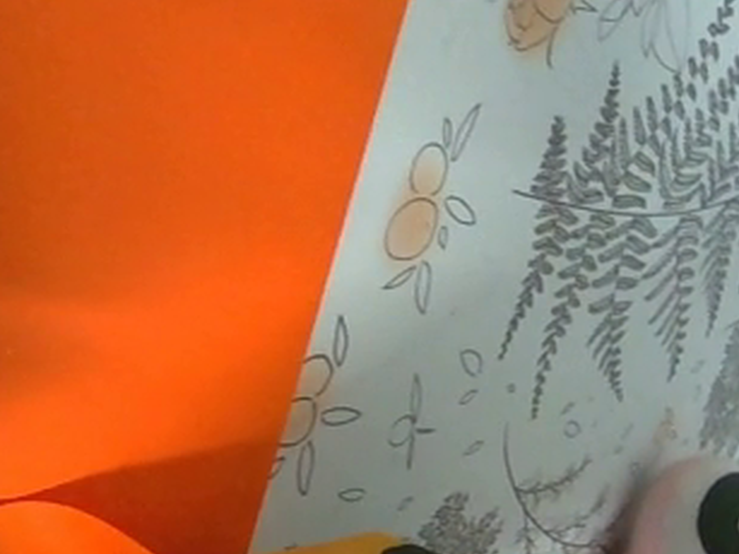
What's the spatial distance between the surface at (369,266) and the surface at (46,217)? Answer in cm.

Looks like 6.2 centimetres.

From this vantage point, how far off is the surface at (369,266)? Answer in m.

Close to 0.154 metres.

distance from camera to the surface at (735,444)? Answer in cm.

I'd estimate 34.7 centimetres.

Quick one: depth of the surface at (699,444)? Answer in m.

It's about 0.317 metres away.

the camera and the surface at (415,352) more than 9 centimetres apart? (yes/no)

yes

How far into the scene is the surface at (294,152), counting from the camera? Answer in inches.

Its depth is about 5.2 inches.

